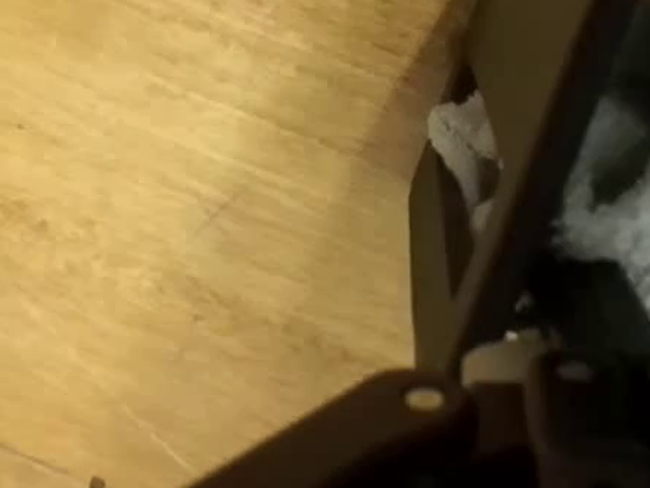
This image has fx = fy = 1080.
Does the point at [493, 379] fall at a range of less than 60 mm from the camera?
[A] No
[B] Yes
A
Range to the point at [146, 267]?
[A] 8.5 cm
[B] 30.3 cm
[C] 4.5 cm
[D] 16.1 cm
B
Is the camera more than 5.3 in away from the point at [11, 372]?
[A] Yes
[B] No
A
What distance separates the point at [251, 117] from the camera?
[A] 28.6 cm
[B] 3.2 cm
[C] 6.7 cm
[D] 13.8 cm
A
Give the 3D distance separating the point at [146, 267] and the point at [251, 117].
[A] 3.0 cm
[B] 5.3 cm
B
